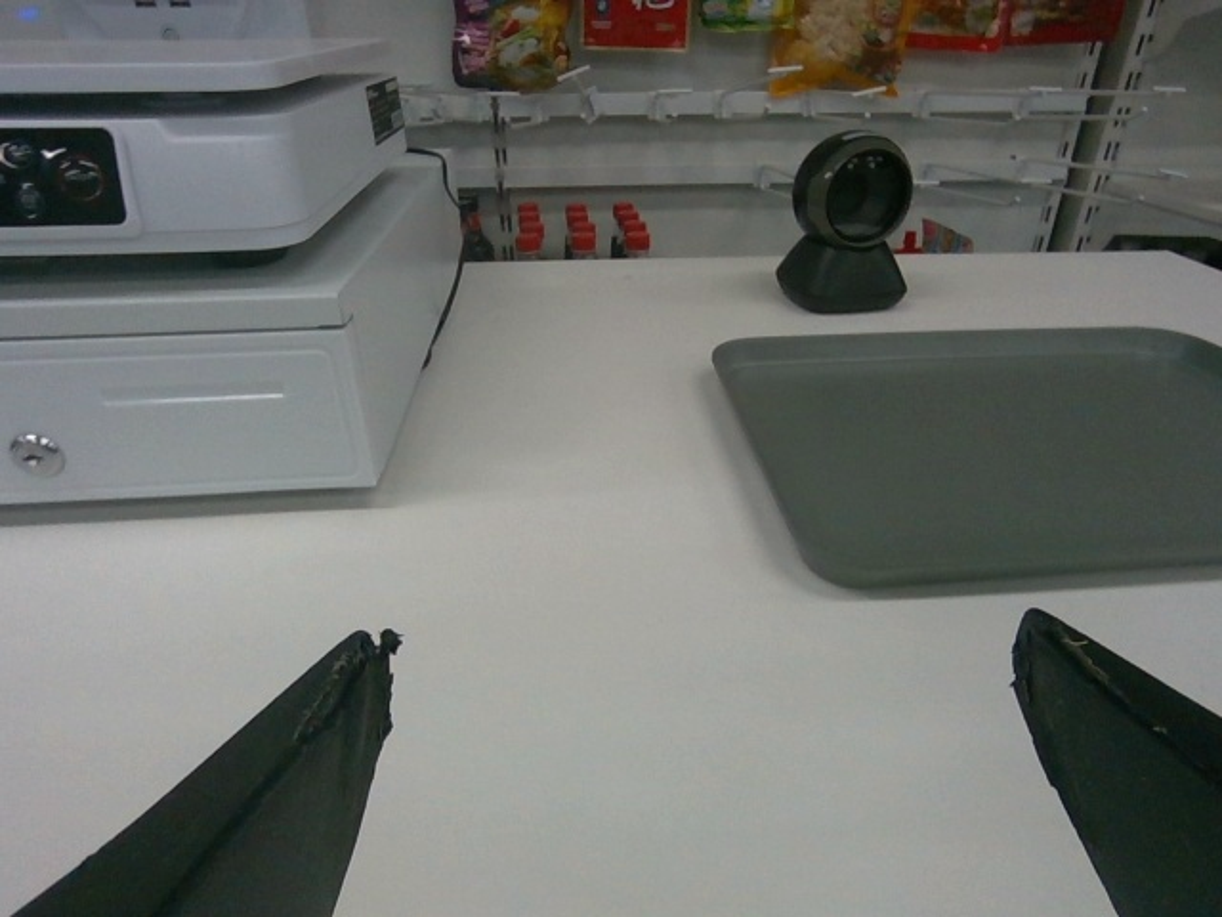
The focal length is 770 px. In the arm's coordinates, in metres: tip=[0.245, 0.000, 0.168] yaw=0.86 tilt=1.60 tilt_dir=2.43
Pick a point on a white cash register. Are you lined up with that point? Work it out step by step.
White cash register: pixel (191, 289)
Where the gripper would land if lowered straight down: below the picture
Error right in the picture: about -0.192 m
Error up in the picture: about 0.254 m
Picture right, in the arm's axes = (cos(yaw), sin(yaw)) = (cos(0.86), sin(0.86)) = (0.652, 0.758)
Picture up, in the arm's axes = (-sin(yaw), cos(yaw)) = (-0.758, 0.652)
Move = error right * picture right + error up * picture up = -0.192 * (0.652, 0.758) + 0.254 * (-0.758, 0.652) = (-0.318, 0.020) m
New position = tip + move = (0.245, 0.000) + (-0.318, 0.020) = (-0.073, 0.020) m
Distance to move = sqrt((-0.318)^2 + 0.020^2) = 0.319 m
Lined up (within 0.02 m)? 0.319 >= 0.02, so no
